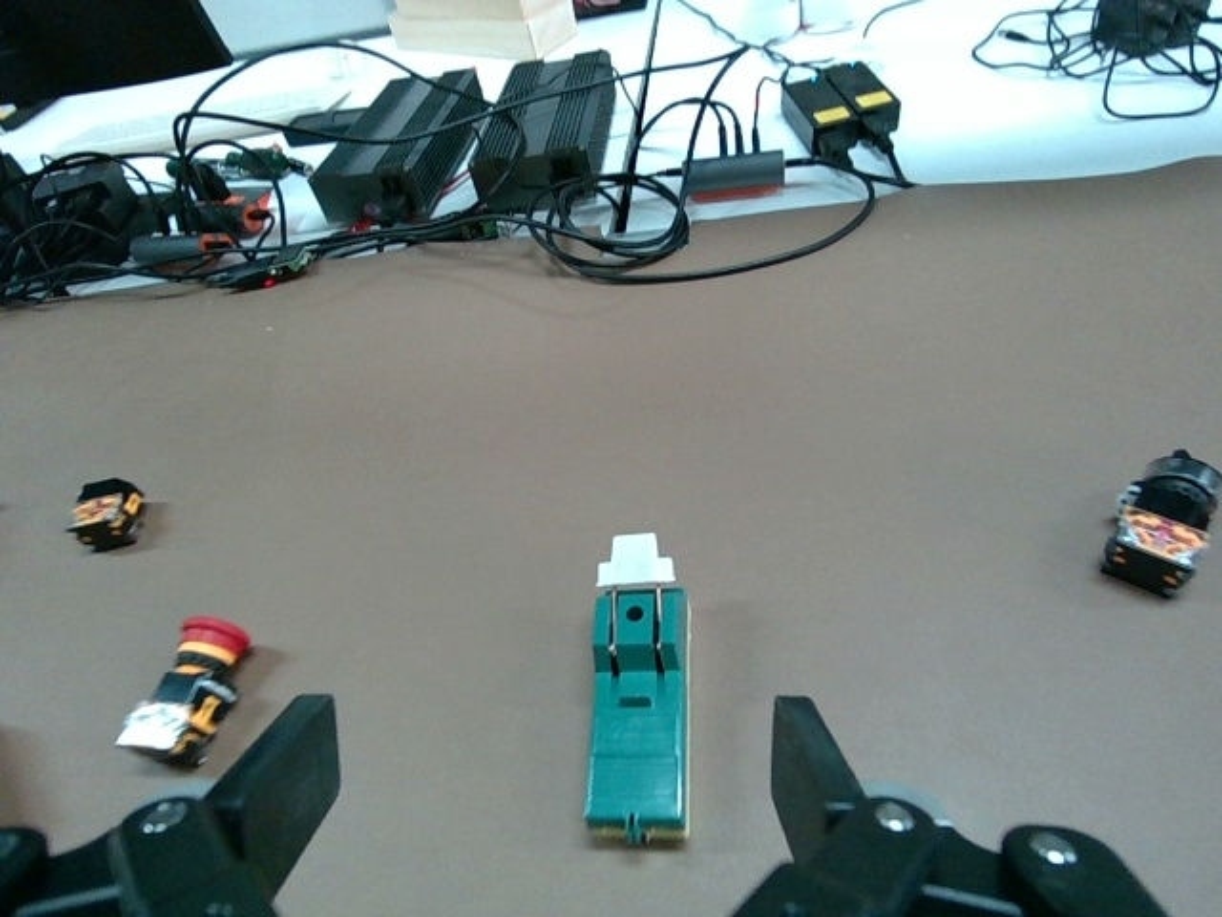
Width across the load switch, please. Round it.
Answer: Just about 4 cm.
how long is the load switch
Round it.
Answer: I'd put the load switch at 14 cm.
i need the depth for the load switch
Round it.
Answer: The load switch sits about 34 cm away.
